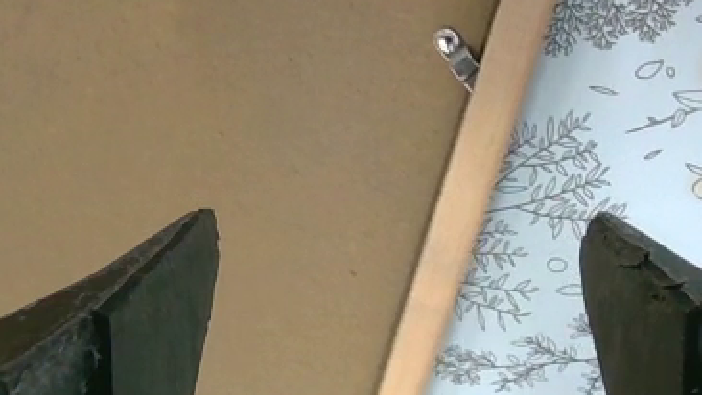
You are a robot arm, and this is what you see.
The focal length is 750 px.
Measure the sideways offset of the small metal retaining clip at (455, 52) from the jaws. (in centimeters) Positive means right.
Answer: +1.9
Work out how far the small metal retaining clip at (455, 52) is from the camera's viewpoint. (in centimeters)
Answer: 23.8
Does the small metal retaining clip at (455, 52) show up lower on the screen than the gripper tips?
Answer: no
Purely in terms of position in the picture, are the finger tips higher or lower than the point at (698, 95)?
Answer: lower
